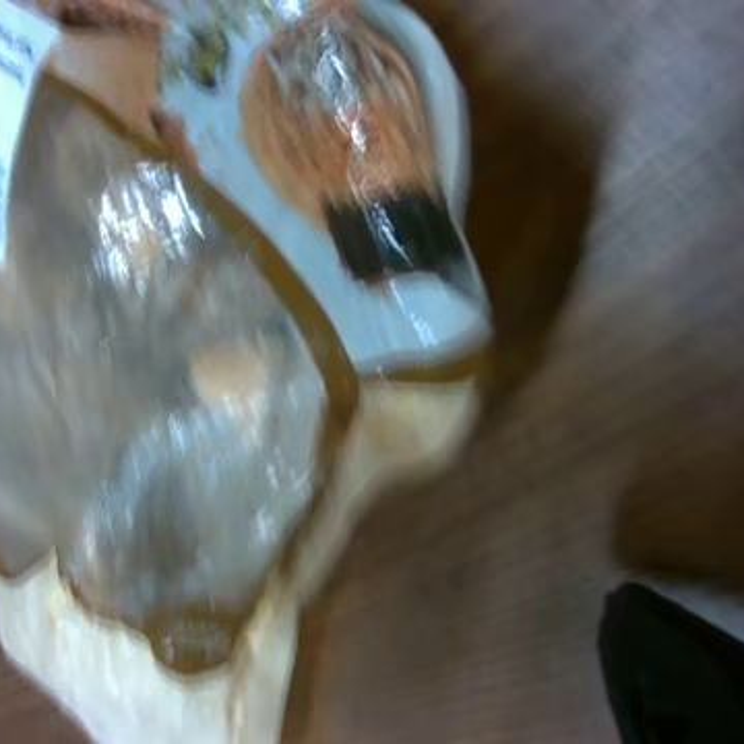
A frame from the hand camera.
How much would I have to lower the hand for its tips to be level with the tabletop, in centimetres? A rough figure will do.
3cm
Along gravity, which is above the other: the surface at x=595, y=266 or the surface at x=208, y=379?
The surface at x=208, y=379
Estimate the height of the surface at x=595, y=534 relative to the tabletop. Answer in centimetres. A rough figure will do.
0cm
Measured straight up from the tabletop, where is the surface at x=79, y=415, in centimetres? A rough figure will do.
3cm
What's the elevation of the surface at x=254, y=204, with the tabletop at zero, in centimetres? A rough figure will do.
3cm
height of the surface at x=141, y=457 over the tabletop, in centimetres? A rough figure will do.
3cm
